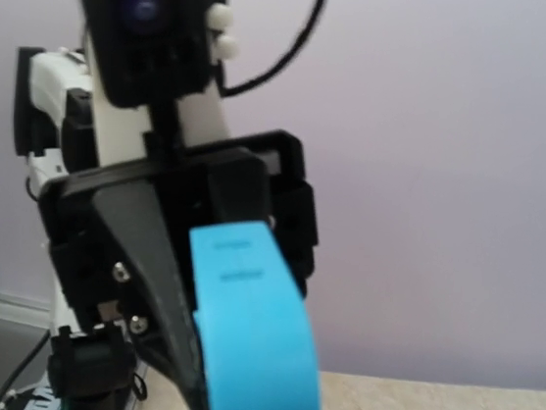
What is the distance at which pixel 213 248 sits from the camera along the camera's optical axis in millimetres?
95

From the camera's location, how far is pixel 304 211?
0.19 m

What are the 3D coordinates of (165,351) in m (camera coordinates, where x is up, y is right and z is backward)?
(-0.045, -0.033, -0.148)

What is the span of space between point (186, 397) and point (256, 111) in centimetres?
54.5

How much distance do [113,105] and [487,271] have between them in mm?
680

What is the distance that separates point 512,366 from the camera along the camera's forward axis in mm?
774

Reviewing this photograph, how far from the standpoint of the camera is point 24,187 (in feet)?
2.22

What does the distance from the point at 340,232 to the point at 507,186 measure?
0.24m

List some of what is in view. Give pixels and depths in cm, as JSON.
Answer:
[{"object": "plug", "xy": [256, 349], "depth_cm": 7.0}]

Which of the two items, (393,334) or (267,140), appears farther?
(393,334)

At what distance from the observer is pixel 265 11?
22.77 inches

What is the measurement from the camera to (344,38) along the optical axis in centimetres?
59.4

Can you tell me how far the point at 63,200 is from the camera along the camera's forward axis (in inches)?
6.23

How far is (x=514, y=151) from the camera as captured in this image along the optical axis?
0.64 meters

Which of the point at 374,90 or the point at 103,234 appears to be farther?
the point at 374,90

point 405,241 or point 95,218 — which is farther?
point 405,241

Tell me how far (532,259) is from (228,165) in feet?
2.22

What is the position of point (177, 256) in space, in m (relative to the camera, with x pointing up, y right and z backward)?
(-0.019, -0.035, -0.180)
